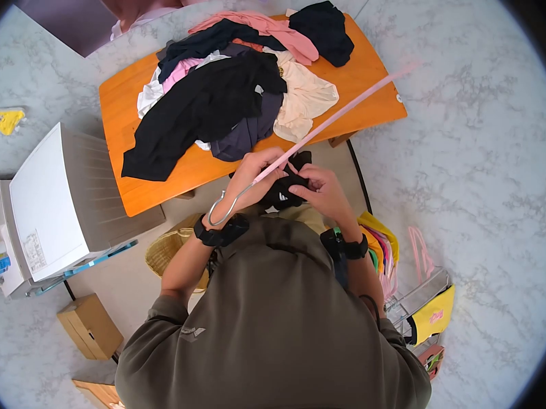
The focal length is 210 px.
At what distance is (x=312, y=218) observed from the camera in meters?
0.64

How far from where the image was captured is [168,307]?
0.27 m

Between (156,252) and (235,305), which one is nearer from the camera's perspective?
(235,305)

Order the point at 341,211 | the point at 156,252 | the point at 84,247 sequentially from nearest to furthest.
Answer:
1. the point at 341,211
2. the point at 84,247
3. the point at 156,252

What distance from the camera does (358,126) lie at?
2.329 ft

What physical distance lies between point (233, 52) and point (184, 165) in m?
0.41

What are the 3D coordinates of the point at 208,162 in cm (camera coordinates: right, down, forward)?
(-19.1, -12.8, 60.1)

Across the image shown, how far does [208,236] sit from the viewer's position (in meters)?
0.33

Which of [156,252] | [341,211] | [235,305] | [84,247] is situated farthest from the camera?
[156,252]

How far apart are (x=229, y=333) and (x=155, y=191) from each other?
0.56 m

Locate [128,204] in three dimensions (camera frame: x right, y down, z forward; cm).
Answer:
(-48.6, -0.4, 58.7)

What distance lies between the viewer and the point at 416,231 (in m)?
0.82

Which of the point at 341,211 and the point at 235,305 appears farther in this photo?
the point at 341,211

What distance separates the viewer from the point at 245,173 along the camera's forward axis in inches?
12.03

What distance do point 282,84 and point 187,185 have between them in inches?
16.93

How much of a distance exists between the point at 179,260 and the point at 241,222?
0.431 feet

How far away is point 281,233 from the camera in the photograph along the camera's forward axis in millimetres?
450

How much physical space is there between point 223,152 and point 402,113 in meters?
0.77

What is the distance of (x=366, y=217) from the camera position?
3.421ft

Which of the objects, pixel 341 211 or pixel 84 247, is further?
pixel 84 247

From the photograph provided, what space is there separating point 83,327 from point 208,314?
162.2 cm

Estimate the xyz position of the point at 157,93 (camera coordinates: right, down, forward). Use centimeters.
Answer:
(-34.7, -34.7, 50.7)

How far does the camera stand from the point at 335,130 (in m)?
0.68
